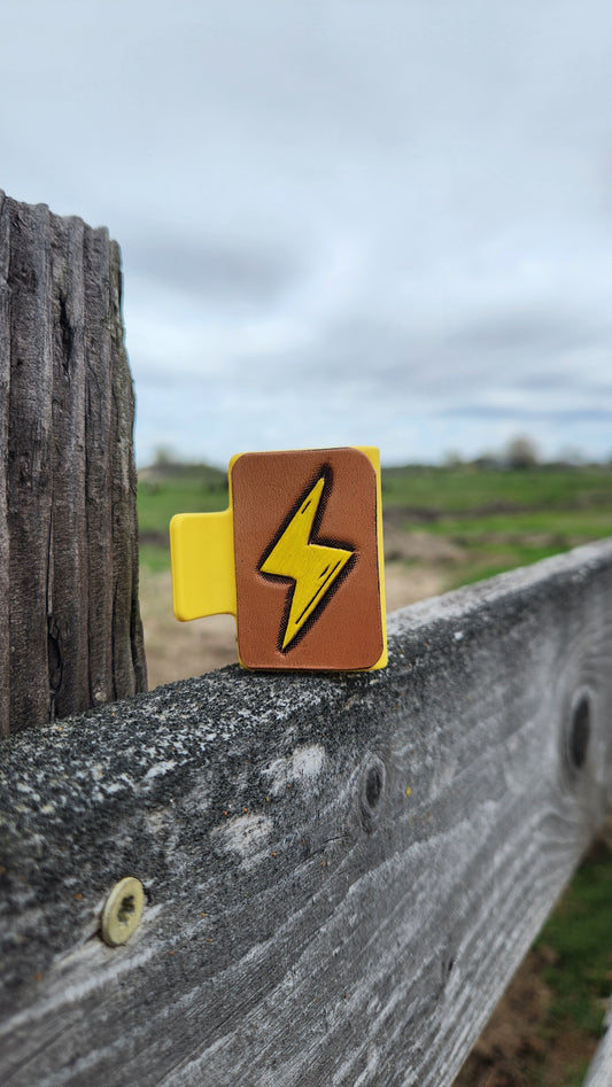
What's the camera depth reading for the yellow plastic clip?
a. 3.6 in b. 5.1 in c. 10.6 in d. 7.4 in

d

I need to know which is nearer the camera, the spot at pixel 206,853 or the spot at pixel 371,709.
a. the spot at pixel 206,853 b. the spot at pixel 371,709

a

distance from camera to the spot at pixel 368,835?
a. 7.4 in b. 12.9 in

a

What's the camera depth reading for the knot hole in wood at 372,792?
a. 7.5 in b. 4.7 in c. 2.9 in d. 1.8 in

a

